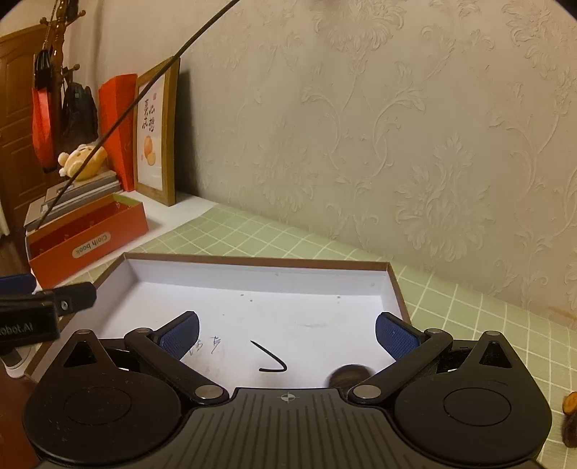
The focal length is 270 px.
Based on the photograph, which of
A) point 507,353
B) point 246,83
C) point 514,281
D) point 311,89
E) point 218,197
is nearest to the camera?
point 507,353

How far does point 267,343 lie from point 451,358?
0.615 feet

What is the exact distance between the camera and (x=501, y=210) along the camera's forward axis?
0.795 feet

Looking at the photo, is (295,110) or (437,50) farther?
(295,110)

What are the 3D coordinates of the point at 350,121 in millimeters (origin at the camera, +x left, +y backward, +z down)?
(-87, -328, -171)

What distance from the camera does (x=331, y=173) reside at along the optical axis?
38.2cm

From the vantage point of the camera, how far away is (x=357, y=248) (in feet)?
1.333

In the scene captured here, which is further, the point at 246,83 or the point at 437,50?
the point at 246,83

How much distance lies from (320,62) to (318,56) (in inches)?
0.42

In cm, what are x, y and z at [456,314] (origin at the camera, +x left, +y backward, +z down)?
(-19.0, -25.2, 7.3)

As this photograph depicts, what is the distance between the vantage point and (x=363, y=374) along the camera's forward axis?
20.6 cm

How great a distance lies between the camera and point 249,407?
5.3 cm

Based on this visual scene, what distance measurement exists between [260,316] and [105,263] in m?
0.286

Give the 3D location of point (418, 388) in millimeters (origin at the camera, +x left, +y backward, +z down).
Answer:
(-33, -55, 35)

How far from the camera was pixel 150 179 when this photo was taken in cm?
61.4

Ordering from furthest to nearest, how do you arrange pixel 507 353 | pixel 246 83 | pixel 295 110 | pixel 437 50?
pixel 246 83 → pixel 295 110 → pixel 437 50 → pixel 507 353

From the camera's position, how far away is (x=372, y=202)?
0.359 m

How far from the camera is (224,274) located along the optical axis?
0.982 feet

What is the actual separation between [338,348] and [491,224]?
236 millimetres

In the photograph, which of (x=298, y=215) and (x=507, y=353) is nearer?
(x=507, y=353)

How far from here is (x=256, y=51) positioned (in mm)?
360

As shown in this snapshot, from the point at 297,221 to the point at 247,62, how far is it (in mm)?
300

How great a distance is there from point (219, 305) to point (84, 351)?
0.722 ft
